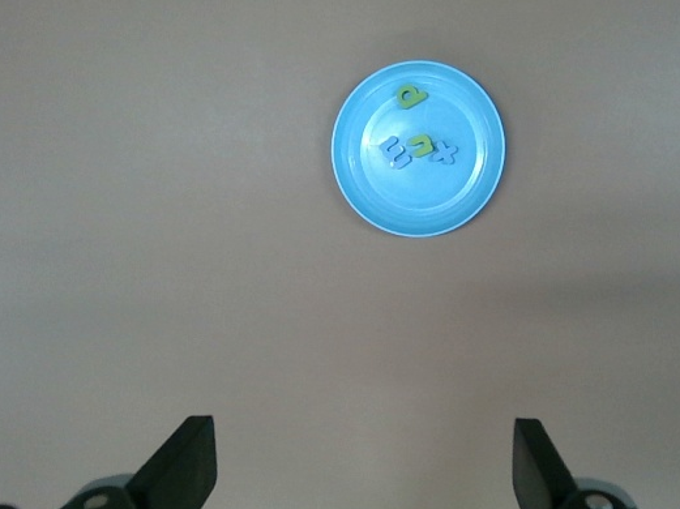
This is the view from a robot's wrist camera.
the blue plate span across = 20.0 cm.
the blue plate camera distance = 60.9 cm.
